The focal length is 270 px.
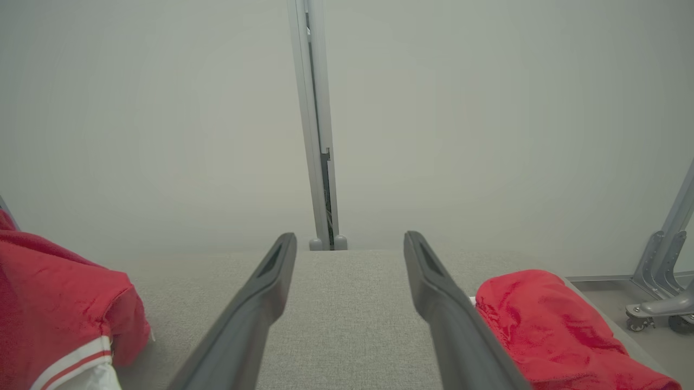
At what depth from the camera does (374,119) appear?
0.66 meters

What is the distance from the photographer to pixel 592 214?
2.399 ft

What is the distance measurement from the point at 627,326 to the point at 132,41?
4.785ft

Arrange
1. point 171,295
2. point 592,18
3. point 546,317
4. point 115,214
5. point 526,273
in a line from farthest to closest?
point 115,214 → point 592,18 → point 171,295 → point 526,273 → point 546,317

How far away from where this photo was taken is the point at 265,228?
78.8cm

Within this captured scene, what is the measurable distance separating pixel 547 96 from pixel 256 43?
69.4cm

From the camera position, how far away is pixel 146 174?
2.392ft

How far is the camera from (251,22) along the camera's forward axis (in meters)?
0.58

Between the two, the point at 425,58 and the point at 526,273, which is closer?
the point at 526,273

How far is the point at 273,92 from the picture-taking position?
0.64m

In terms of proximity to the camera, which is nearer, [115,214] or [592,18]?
[592,18]

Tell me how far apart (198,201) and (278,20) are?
50.8 centimetres

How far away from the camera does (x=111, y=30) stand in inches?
23.13

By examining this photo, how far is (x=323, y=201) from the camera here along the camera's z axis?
75.6cm

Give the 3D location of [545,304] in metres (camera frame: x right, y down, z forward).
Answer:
(0.201, 0.088, 0.261)

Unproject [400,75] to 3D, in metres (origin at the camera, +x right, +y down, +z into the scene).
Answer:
(0.128, -0.330, 0.620)

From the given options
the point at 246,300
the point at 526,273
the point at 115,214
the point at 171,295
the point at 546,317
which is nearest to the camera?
the point at 246,300

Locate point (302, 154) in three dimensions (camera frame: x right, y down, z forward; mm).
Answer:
(-114, -163, 699)

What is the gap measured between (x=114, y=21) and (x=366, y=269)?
787mm

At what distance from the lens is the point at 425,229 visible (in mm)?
778

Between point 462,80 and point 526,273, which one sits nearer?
point 526,273

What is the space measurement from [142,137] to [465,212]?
89.6 cm

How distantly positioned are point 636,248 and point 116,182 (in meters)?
1.54
